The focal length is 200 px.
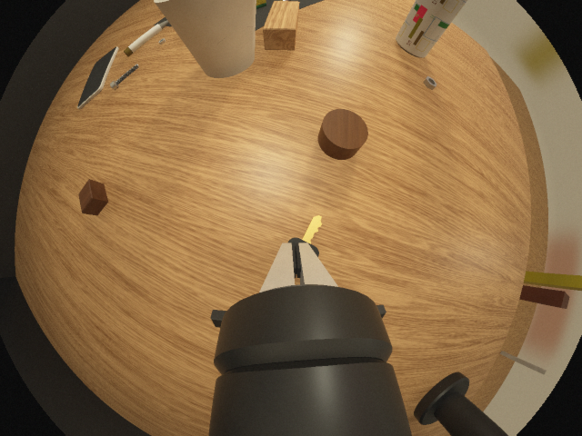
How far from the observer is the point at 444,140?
0.16 metres

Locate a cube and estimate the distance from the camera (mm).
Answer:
(93, 197), 119 mm

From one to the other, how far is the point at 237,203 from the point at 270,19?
0.673 ft

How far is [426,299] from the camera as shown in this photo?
5.62 inches

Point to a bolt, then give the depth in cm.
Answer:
(123,78), 14.9 cm

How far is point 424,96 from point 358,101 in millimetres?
99

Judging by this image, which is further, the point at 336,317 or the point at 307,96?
the point at 307,96

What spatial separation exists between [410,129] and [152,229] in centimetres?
26.3

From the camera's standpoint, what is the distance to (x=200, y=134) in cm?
15.0

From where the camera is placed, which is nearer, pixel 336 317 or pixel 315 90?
pixel 336 317

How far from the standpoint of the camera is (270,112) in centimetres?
15.4

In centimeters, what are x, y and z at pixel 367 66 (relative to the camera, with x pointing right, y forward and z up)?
(8.8, 16.3, 17.3)

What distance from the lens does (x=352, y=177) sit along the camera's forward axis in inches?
5.91

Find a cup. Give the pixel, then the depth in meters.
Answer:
[215, 32], 0.093 meters

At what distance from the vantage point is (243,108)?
0.503 feet

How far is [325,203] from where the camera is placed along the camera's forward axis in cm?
14.8

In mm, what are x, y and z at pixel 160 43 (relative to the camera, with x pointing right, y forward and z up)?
(-198, 161, 266)

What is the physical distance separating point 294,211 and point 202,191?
3.00 inches

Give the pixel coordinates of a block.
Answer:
(281, 25)

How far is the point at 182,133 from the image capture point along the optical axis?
15.0cm

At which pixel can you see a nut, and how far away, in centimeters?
(428,84), 15.9 centimeters

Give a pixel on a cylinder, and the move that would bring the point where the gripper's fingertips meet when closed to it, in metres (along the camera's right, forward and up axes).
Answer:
(342,133), offset (0.035, -0.008, 0.082)
